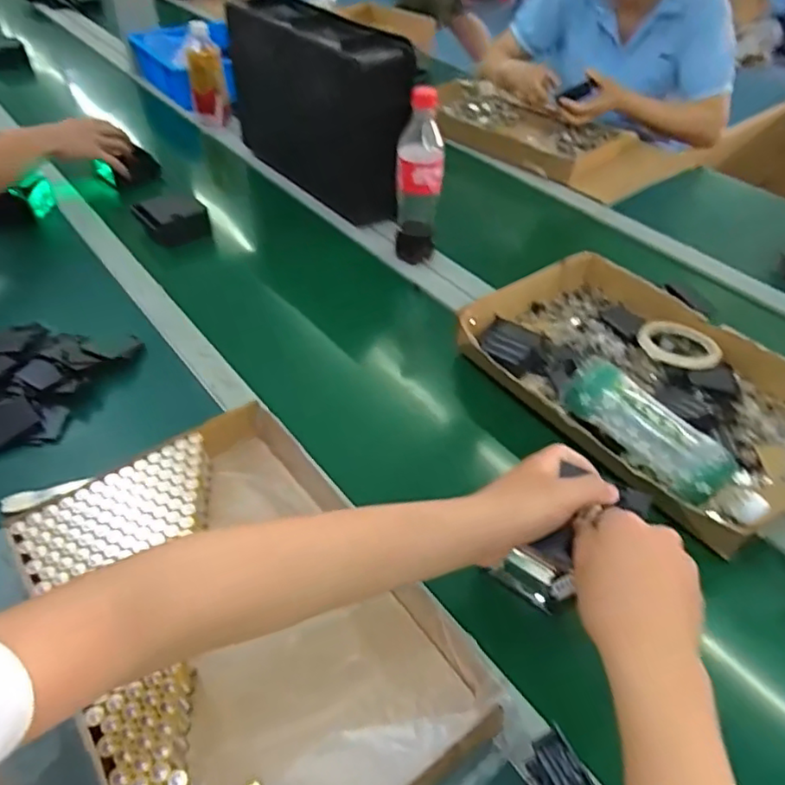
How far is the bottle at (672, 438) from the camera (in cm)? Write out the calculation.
Edge pixels: (571, 377), (762, 518)
Physical size ≈ 24.6 cm
Size in the image = √((762 − 571)² + (518 − 377)²) = 237 px
Focal length ≈ 620 px
Distance from the camera = focal length × physical size ÷ size in the image = 620 × 24.6 ÷ 237 = 64.4 cm
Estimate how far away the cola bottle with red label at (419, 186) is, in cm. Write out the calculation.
Edge pixels: (421, 85), (418, 264)
Physical size ≈ 25.2 cm
Size in the image = √((421 − 418)² + (264 − 85)²) = 179 px
Distance from the camera = focal length × physical size ÷ size in the image = 620 × 25.2 ÷ 179 = 87.3 cm
